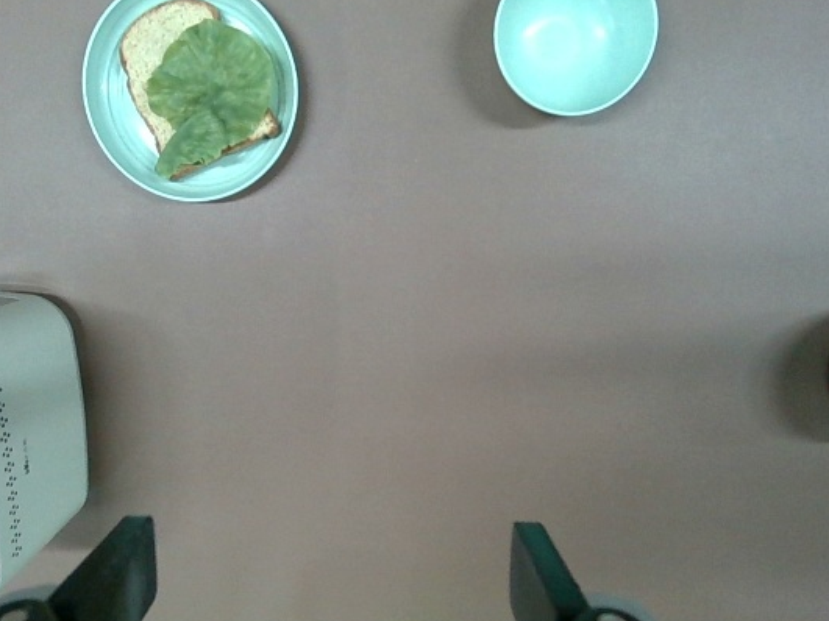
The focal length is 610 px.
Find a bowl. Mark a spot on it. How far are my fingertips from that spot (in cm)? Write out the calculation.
Where the fingertips would meet: at (333, 555), depth ≈ 16.4 cm
Bowl: at (576, 16), depth ≈ 53.8 cm
Ahead = object depth - fingertip depth = 53.8 - 16.4 = 37.4 cm
Right of the fingertips ≈ 19.4 cm
Down from the fingertips ≈ -34.0 cm
Total distance = √(ahead² + right² + down²) = √(37.4² + 19.4² + (-34.0)²) = 54.1 cm
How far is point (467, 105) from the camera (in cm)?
56.7
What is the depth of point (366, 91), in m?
0.568
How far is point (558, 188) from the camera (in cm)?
57.9
